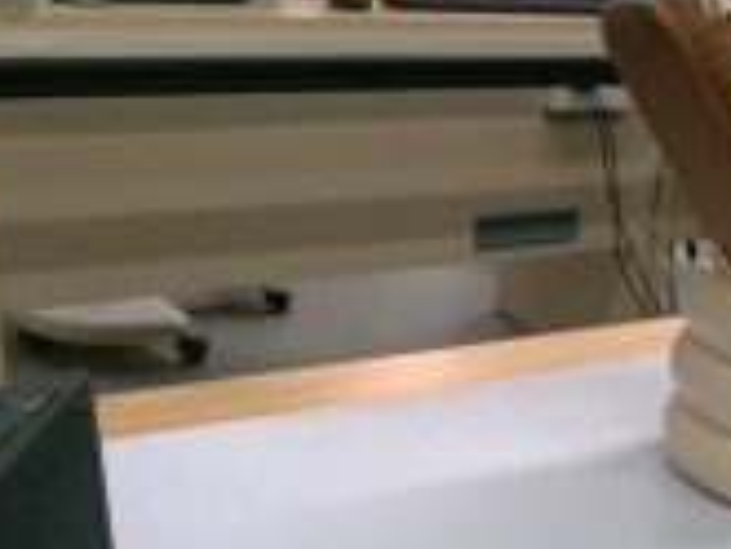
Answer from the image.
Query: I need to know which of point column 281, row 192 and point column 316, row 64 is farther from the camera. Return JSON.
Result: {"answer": "point column 281, row 192"}
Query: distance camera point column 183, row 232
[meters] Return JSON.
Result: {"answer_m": 1.53}
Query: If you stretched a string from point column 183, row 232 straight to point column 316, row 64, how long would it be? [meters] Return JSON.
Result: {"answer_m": 0.46}
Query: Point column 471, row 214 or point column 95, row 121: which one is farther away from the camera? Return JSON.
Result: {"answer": "point column 471, row 214"}
